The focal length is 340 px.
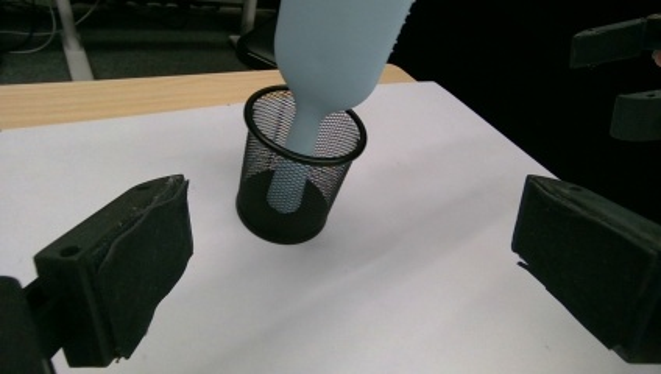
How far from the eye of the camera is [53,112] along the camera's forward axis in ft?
1.092

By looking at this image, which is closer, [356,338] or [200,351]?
[200,351]

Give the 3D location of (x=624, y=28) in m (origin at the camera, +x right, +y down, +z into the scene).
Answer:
(0.198, -0.107, 0.226)

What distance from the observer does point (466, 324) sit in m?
0.280

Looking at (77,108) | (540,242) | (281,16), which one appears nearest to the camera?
(540,242)

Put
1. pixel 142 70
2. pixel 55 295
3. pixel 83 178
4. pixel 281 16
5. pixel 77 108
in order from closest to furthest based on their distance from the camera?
pixel 55 295
pixel 281 16
pixel 83 178
pixel 77 108
pixel 142 70

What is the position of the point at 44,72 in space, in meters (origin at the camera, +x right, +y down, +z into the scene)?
(-1.062, -0.427, 1.247)

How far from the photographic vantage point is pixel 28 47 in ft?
4.293

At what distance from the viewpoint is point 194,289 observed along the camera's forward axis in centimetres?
23.4

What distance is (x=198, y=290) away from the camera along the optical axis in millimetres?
235

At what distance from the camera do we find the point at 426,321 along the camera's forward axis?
271mm

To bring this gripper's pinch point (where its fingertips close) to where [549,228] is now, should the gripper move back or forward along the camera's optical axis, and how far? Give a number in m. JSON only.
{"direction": "back", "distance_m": 0.034}

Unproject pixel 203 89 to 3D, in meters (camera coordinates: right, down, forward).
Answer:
(-0.162, -0.124, 0.429)

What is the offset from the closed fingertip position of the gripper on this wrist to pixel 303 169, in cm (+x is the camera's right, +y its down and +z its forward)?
(-2.7, -1.9, 10.9)

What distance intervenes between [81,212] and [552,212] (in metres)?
0.291

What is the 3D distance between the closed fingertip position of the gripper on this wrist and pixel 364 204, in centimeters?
23.0

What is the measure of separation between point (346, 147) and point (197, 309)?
0.159 meters

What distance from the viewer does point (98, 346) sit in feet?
0.194

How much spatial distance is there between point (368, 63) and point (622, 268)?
0.163m

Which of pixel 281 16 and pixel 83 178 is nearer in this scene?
pixel 281 16

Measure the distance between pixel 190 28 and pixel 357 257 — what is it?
1.874 m

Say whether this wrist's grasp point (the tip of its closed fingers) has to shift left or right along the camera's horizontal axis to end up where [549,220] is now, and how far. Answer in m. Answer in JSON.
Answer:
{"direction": "right", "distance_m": 0.042}

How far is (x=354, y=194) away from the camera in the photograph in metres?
0.349

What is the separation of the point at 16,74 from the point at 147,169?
137.9 centimetres

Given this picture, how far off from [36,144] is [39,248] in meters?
0.108

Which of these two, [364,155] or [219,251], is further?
[364,155]

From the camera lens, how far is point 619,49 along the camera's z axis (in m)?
0.233
